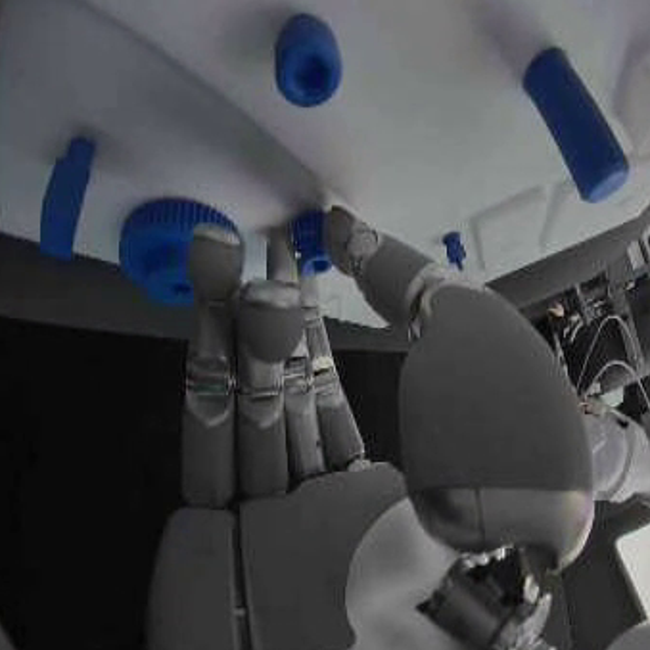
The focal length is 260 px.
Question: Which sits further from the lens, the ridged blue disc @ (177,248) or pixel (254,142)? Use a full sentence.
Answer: Of the two, pixel (254,142) and the ridged blue disc @ (177,248), the farther is the ridged blue disc @ (177,248).

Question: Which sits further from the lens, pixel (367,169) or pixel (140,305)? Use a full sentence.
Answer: Of the two, pixel (140,305) and pixel (367,169), the farther is pixel (140,305).

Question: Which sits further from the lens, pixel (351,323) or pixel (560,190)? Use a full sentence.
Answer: Of the two, pixel (560,190) and pixel (351,323), the farther is pixel (351,323).

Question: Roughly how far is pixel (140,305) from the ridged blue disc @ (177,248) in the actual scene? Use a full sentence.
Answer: A string stretched from pixel (140,305) to the ridged blue disc @ (177,248) would measure 4.4 inches.

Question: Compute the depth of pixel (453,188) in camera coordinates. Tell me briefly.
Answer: Looking through the camera, pixel (453,188) is about 4.4 inches away.

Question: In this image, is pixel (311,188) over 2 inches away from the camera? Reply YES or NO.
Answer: YES.

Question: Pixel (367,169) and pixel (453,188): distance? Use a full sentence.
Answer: The real-world distance between pixel (367,169) and pixel (453,188) is approximately 2.1 inches.

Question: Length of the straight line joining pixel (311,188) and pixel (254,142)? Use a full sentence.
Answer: The actual distance between pixel (311,188) and pixel (254,142) is close to 1.3 inches.

